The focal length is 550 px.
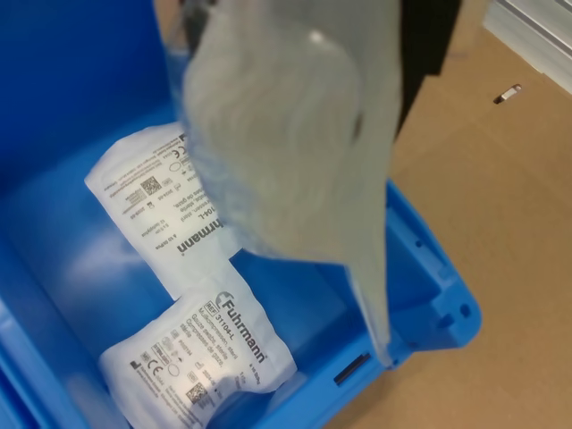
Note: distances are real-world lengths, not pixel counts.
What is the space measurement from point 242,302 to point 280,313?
3.4 centimetres

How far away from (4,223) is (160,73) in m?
0.124

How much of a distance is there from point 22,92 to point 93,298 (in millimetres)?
112

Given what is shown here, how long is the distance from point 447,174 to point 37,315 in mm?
262

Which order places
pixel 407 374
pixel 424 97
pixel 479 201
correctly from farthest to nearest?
1. pixel 424 97
2. pixel 479 201
3. pixel 407 374

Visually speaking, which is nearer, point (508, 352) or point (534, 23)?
point (508, 352)

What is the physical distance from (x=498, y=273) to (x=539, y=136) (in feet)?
0.371

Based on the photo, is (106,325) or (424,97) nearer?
(106,325)

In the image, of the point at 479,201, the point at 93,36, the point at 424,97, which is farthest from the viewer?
the point at 424,97

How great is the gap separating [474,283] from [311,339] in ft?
0.351

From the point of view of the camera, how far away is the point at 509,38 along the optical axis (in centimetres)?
43.6

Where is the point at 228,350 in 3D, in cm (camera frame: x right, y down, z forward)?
(-2.9, 6.8, 27.2)

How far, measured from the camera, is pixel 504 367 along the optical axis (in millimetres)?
314

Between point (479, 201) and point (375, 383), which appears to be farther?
point (479, 201)

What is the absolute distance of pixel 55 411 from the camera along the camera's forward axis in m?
0.180

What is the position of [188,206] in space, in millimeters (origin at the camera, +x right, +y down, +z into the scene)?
(-54, -4, 297)

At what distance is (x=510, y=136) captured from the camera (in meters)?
0.389

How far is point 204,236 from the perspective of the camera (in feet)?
0.965

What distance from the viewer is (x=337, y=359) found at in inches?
10.01

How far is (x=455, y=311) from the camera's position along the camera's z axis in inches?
8.49

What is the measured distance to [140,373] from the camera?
0.854 ft

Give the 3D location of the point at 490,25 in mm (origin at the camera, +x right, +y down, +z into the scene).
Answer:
(160, -149, 442)

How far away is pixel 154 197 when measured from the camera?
11.62 inches
